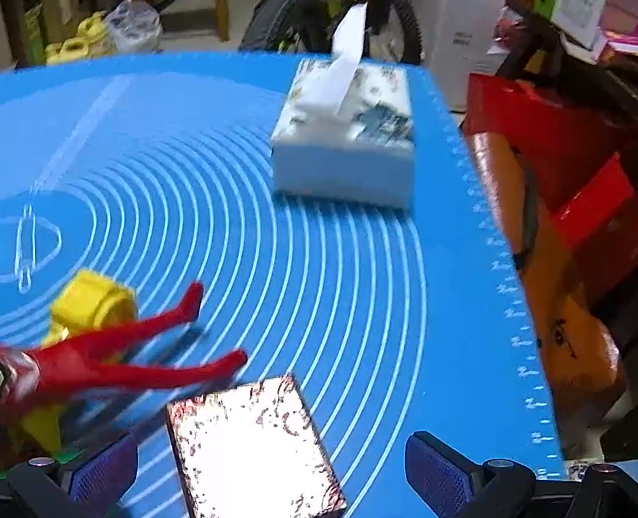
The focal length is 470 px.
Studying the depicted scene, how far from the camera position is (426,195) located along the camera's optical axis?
13.03 inches

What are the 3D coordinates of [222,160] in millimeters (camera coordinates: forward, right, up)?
(346, -71, 75)

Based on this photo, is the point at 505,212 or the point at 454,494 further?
the point at 505,212

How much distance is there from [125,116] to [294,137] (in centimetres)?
20.1

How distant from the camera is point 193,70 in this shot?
1.539 ft

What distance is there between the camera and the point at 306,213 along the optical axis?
0.31m

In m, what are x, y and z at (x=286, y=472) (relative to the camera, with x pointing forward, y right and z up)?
(0.151, -0.011, -0.073)

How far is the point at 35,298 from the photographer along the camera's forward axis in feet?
0.80

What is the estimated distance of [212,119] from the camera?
39.1cm

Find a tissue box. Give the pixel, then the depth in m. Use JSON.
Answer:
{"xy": [345, 127], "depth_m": 0.286}

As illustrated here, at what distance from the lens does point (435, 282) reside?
0.891 feet

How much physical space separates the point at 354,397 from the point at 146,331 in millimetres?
100

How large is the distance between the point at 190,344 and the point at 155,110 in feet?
0.87

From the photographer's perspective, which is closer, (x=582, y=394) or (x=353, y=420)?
(x=353, y=420)

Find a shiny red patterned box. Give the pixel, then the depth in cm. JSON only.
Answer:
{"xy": [252, 474], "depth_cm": 14.9}

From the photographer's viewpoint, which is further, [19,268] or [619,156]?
[619,156]

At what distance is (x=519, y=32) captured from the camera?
1009mm

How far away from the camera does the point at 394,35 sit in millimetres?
1335

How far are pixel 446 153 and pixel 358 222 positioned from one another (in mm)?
126
